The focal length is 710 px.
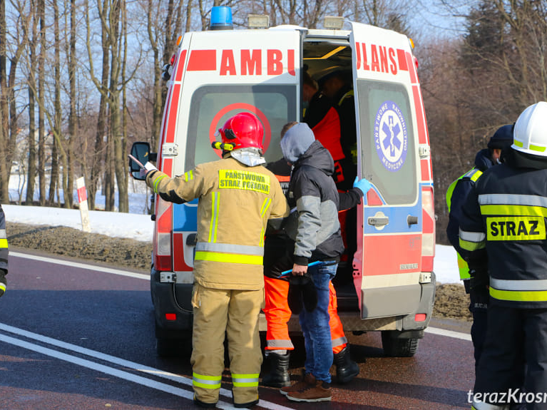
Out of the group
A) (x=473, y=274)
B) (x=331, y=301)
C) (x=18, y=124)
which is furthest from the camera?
(x=18, y=124)

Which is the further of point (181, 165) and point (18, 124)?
point (18, 124)

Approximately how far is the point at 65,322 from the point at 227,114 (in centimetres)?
322

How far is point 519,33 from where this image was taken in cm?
2486

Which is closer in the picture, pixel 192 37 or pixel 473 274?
pixel 473 274

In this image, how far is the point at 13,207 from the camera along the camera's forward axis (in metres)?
19.7

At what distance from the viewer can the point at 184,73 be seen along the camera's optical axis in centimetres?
522

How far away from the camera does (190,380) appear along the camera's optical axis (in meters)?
5.25

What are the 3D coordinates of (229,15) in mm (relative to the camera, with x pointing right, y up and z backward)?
(-372, 1596, -5946)

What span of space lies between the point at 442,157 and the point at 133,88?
14.5 meters

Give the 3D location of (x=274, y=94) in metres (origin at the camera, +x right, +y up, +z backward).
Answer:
(0.01, 0.83, -5.28)

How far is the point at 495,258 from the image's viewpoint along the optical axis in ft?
12.2

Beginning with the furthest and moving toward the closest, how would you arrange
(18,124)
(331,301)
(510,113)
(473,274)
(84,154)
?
(18,124)
(84,154)
(510,113)
(331,301)
(473,274)

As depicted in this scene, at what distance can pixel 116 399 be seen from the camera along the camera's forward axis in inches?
188

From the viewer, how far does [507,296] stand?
3.66 metres

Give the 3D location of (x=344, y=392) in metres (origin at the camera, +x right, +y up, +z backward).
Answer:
(0.51, -1.35, -5.07)

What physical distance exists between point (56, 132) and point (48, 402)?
92.0 ft

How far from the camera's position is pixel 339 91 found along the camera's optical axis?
21.5 ft

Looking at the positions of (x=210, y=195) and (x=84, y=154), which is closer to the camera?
(x=210, y=195)

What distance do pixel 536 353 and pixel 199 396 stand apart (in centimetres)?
219

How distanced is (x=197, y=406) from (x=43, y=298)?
4369 mm

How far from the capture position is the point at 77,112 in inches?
1296

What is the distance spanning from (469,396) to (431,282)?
0.91 meters
